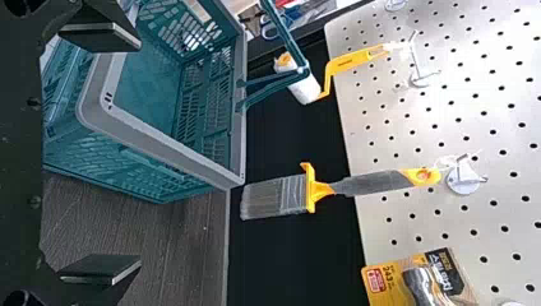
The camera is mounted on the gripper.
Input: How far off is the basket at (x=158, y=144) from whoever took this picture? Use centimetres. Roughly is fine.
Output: 27 centimetres
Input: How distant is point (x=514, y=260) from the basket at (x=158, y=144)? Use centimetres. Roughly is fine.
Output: 39 centimetres
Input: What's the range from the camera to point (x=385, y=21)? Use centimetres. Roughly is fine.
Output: 50 centimetres
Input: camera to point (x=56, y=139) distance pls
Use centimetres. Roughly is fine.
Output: 28 centimetres
